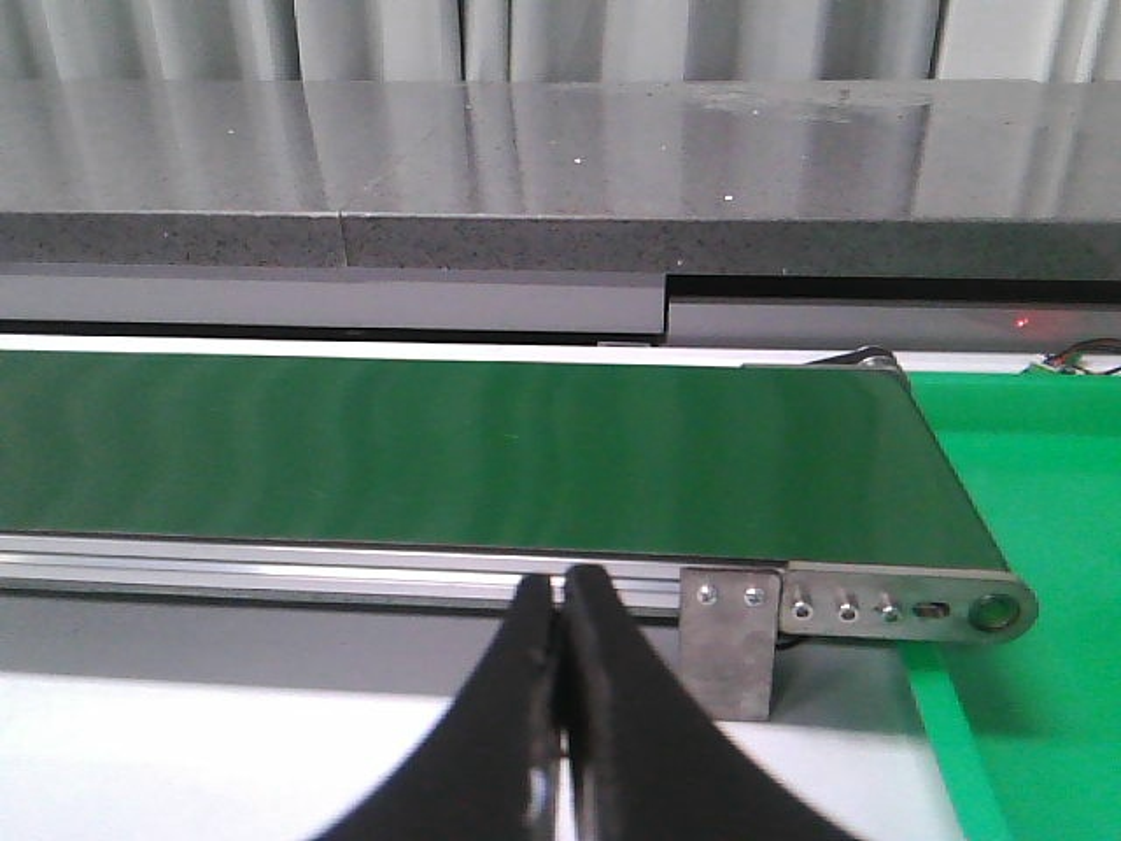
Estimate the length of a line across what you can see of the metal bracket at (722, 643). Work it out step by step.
Physical span ≈ 3.3 cm
Edge pixels: (680, 643), (775, 643)
Span in pixels = 775 − 680 = 95 px
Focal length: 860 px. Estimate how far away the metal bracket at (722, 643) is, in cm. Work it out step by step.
Distance = focal length × physical span / span in pixels = 860 × 3.3 / 95 = 29.9 cm
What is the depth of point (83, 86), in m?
1.114
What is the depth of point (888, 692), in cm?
33.1
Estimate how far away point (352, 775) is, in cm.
30.3
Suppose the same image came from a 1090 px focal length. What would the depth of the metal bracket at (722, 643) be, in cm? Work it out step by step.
Distance = focal length × physical span / span in pixels = 1090 × 3.3 / 95 = 37.9 cm
